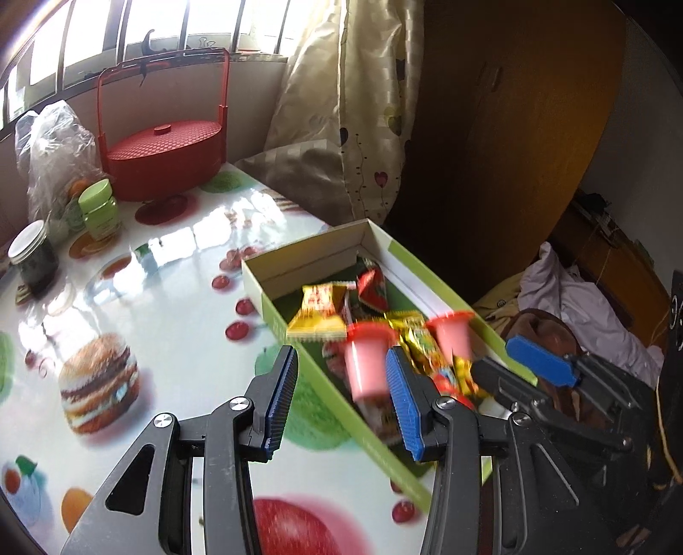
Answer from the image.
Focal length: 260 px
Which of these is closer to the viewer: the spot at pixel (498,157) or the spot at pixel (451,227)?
Should be the spot at pixel (498,157).
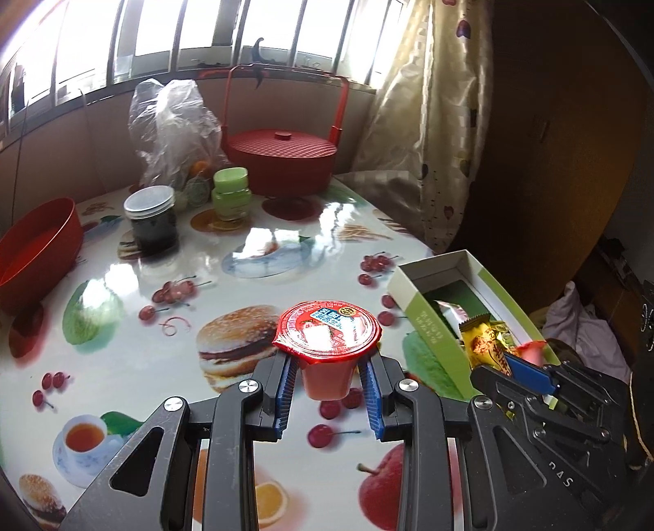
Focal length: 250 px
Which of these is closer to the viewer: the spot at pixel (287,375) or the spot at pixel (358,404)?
Should be the spot at pixel (287,375).
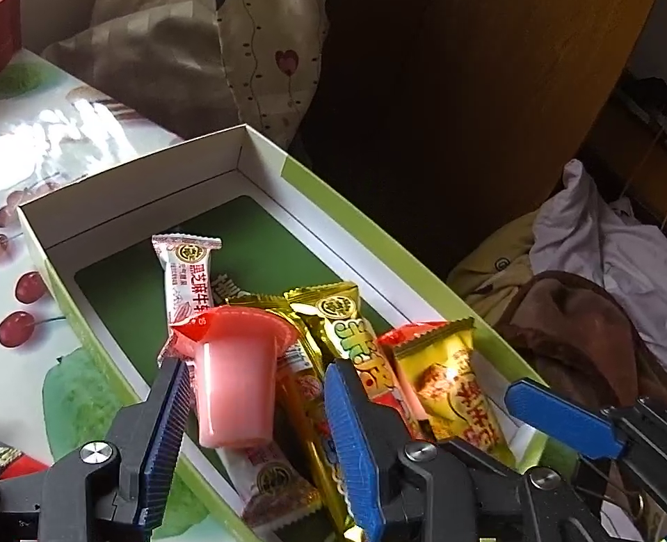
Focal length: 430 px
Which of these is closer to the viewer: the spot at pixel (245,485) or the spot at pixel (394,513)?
Should be the spot at pixel (394,513).
